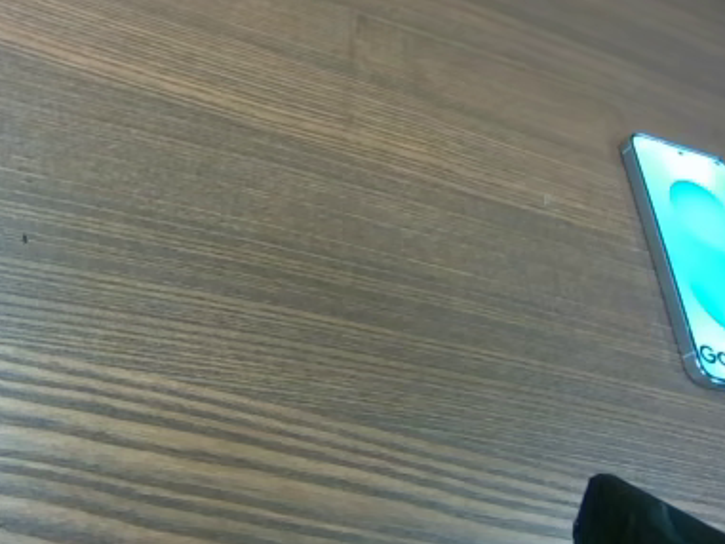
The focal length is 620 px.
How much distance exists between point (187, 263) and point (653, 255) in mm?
230

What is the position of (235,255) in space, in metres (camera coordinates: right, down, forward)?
(-0.047, -0.006, 0.222)

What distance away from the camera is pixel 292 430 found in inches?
7.79

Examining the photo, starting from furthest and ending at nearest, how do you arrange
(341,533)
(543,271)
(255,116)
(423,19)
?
(423,19)
(543,271)
(255,116)
(341,533)

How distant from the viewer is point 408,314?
0.241m

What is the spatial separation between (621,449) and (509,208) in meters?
0.113

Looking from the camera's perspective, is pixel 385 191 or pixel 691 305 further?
pixel 691 305

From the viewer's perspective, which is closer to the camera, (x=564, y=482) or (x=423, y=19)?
(x=564, y=482)

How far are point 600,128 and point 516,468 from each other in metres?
0.217

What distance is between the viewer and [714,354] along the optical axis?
11.46 inches

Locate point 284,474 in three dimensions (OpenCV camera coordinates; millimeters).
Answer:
(-25, 63, 189)

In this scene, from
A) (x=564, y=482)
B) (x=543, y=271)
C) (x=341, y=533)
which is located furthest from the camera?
(x=543, y=271)

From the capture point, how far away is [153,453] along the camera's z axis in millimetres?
175

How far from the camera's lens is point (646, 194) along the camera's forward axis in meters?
0.336

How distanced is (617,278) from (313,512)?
18.9 centimetres

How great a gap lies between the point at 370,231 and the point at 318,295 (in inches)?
1.61

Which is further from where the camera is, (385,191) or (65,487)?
(385,191)

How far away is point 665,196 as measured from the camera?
13.34 inches

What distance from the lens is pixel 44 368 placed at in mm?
174

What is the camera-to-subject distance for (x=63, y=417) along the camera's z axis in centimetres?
16.9

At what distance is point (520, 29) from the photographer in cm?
38.4

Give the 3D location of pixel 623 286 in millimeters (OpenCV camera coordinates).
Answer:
(119, 7, 302)
